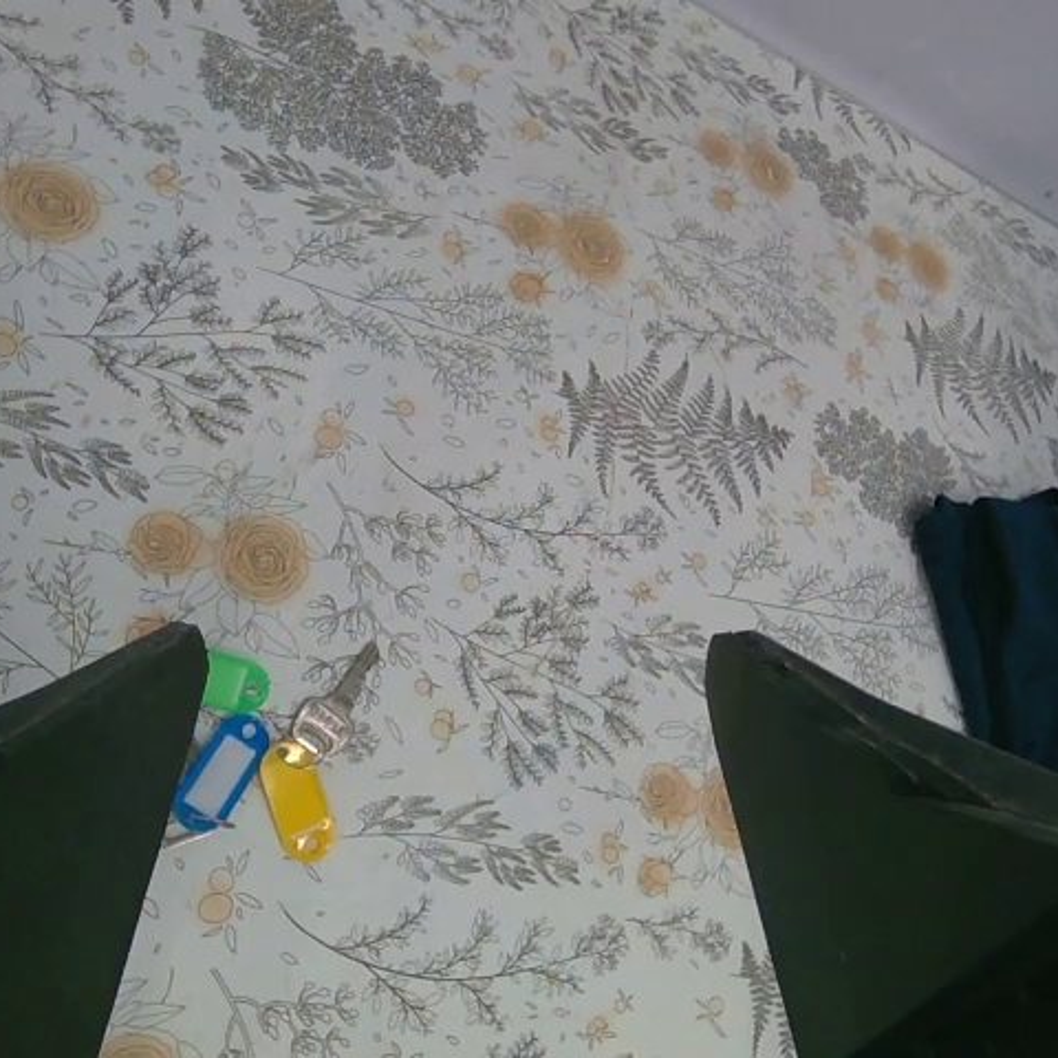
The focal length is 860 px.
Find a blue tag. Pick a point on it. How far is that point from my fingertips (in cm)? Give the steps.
Where the fingertips would meet: pixel (450, 647), depth ≈ 14.9 cm
Blue tag: pixel (219, 776), depth ≈ 33.5 cm
Forward = object depth - fingertip depth = 33.5 - 14.9 = 18.6 cm
Right of the fingertips ≈ -9.5 cm
Down from the fingertips ≈ 7.4 cm
Distance = sqrt(forward^2 + right^2 + down^2) = sqrt(18.6^2 + (-9.5)^2 + 7.4^2) = 22.2 cm
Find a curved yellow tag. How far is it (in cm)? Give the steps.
Position in the image: (294, 787)
Opposite edges: (278, 744), (317, 859)
Apparent size = sqrt((317 - 278)^2 + (859 - 744)^2) = 121 px
True size ≈ 4.9 cm
Depth = focal length * true size / apparent size = 860 * 4.9 / 121 = 34.8 cm
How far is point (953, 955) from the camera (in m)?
0.076
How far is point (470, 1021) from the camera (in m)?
0.352
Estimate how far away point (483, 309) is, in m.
0.447
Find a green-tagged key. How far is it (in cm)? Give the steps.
Position in the image: (239, 684)
Opposite edges: (234, 712), (240, 657)
Apparent size = sqrt((240 - 234)^2 + (712 - 657)^2) = 55 px
True size ≈ 2.2 cm
Depth = focal length * true size / apparent size = 860 * 2.2 / 55 = 34.4 cm
